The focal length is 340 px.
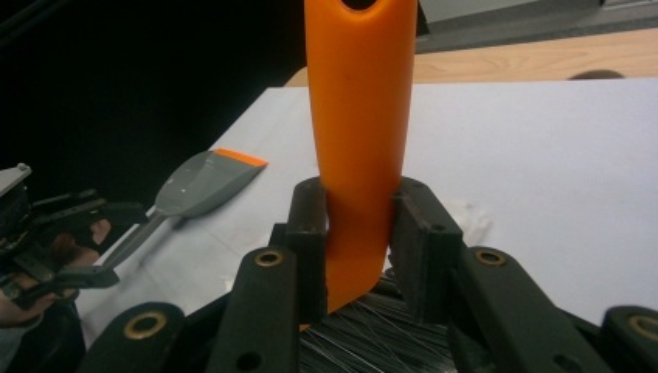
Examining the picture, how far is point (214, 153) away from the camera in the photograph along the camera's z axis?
1.905 feet

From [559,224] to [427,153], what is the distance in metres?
0.137

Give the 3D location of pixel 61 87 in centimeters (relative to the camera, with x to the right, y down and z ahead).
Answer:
(-62.1, -22.8, 77.9)

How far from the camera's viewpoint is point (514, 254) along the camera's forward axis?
0.758 ft

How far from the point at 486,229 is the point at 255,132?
42.8cm

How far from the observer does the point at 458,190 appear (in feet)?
0.948

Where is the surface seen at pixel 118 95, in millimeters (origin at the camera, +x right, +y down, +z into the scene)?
(-535, -231, 855)

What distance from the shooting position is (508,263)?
70mm

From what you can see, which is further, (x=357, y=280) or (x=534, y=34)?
(x=534, y=34)

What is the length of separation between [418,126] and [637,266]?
0.225 meters

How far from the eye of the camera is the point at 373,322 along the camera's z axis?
0.805 feet

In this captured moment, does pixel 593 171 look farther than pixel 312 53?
Yes

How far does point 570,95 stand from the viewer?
29.6 centimetres

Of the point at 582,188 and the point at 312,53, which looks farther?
the point at 582,188

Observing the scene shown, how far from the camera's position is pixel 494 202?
264 mm

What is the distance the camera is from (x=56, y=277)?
0.901 ft

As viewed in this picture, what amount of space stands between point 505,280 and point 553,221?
0.208 meters

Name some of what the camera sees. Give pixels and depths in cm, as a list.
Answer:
- handle [357, 140]: 8.5 cm
